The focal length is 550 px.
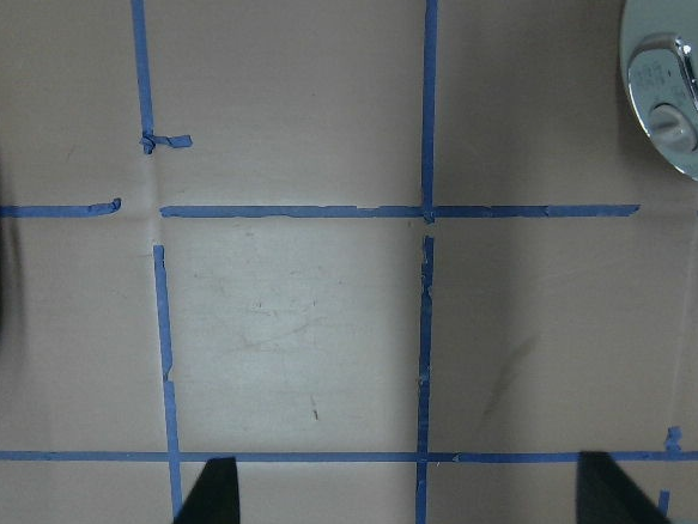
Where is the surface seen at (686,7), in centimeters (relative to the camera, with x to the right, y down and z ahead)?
(21.3, -16.1, 34.4)

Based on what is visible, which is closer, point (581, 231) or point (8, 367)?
point (581, 231)

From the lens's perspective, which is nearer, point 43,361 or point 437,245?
point 437,245

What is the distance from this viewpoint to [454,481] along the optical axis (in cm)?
53.9

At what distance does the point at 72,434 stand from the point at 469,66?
502 mm

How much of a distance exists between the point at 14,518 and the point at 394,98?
555mm

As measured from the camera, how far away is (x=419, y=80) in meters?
0.464

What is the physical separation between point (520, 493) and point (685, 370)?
196 millimetres

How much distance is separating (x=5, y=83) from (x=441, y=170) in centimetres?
37.8

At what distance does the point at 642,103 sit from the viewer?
15.90 inches

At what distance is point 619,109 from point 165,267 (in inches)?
16.47

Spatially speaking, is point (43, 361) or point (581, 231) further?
point (43, 361)

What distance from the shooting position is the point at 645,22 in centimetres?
38.2

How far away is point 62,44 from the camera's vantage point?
468 mm

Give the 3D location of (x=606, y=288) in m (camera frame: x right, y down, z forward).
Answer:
(0.233, 0.024, 0.495)

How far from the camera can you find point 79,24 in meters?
0.464

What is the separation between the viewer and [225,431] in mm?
535

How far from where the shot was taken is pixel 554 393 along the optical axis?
0.517m

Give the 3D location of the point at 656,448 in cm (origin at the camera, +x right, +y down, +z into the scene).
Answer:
(29.8, 18.0, 52.6)

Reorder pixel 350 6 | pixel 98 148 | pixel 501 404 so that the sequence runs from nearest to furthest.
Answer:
1. pixel 350 6
2. pixel 98 148
3. pixel 501 404

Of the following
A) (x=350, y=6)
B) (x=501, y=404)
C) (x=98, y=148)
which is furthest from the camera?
(x=501, y=404)

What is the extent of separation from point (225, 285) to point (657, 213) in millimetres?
390

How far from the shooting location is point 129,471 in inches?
21.54
